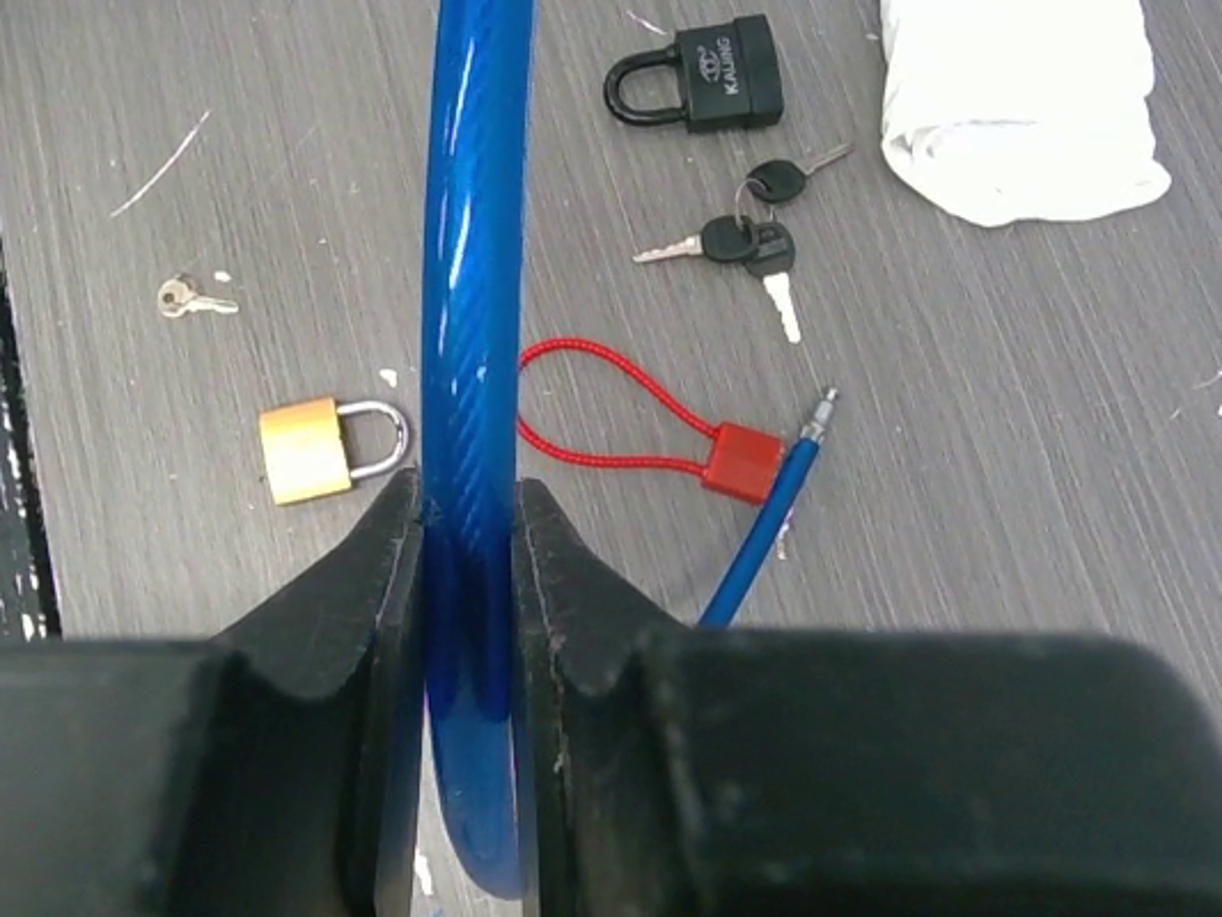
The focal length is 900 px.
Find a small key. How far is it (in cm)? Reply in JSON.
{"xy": [778, 179], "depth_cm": 46.7}
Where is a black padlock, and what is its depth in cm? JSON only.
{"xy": [727, 65], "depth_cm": 46.1}
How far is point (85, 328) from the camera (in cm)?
47.9
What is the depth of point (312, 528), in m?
0.456
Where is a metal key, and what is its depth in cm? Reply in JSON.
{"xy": [182, 296], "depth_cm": 47.9}
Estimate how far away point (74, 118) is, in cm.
50.1
